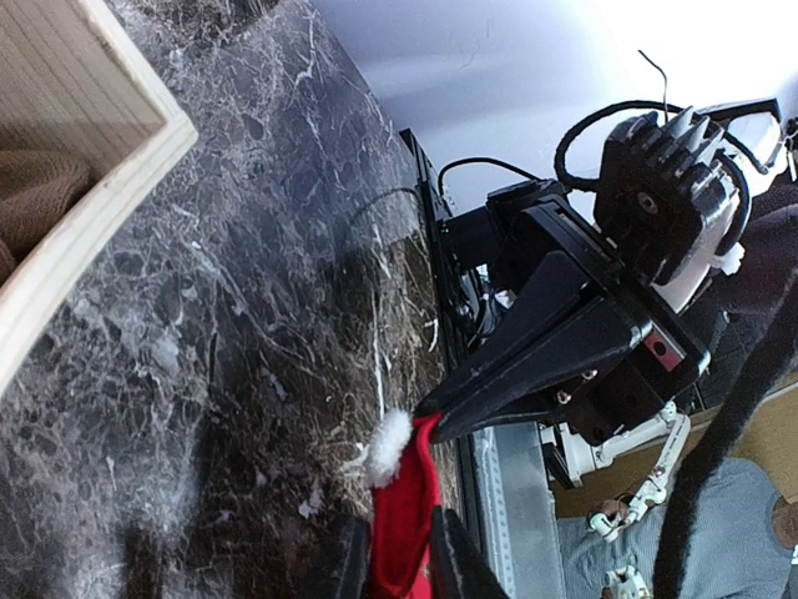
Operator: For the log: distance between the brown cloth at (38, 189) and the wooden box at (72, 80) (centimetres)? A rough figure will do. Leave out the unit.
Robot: 2
